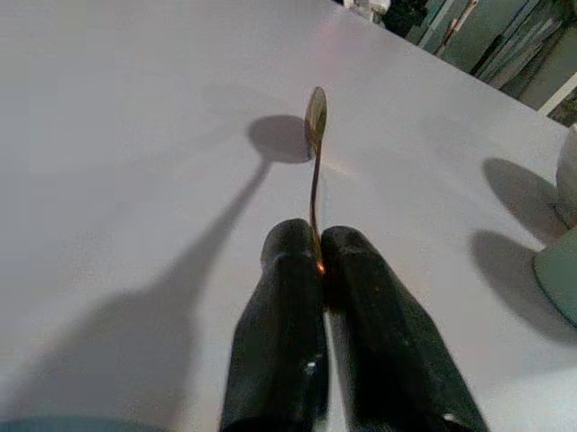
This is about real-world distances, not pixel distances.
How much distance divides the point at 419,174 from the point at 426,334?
8.51 inches

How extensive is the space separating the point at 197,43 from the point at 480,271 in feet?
0.77

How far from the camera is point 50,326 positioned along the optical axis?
0.331 feet

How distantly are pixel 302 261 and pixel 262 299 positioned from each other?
0.01m

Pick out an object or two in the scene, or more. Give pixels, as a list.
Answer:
- thin gold spoon (315, 117)

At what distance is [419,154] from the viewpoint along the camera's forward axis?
0.941 ft

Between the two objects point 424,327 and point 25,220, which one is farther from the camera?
point 25,220

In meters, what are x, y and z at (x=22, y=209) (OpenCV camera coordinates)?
(-0.088, -0.001, 0.119)

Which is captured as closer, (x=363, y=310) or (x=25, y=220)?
(x=363, y=310)

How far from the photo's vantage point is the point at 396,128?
0.30 metres

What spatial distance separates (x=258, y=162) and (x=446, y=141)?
0.22 metres

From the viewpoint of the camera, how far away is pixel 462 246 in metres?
0.22

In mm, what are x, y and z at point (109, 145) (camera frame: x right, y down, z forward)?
(-76, -28, 154)

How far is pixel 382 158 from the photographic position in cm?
25.4

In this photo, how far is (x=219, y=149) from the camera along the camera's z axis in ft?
0.60

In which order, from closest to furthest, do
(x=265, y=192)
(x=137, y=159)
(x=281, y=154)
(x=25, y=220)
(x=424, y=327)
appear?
(x=424, y=327) → (x=25, y=220) → (x=137, y=159) → (x=265, y=192) → (x=281, y=154)

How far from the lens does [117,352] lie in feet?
0.34

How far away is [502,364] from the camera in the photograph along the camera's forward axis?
165 mm
